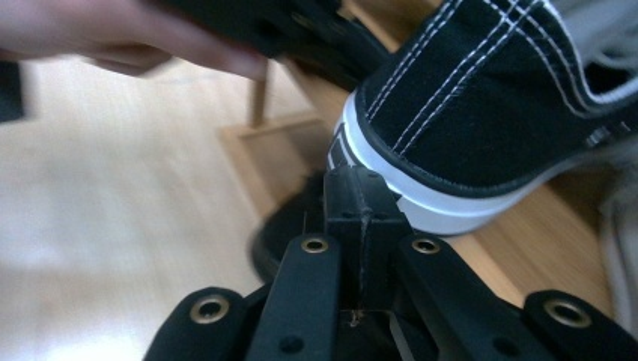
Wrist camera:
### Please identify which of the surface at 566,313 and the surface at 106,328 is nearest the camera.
surface at 566,313

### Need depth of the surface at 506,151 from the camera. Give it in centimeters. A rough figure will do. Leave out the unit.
12

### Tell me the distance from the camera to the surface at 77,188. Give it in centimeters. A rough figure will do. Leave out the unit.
31

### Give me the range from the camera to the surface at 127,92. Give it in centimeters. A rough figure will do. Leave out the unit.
39

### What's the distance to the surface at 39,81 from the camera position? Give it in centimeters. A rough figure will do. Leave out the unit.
37

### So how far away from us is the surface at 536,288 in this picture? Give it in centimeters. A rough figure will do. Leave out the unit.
13

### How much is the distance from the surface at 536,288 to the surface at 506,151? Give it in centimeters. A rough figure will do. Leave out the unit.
5

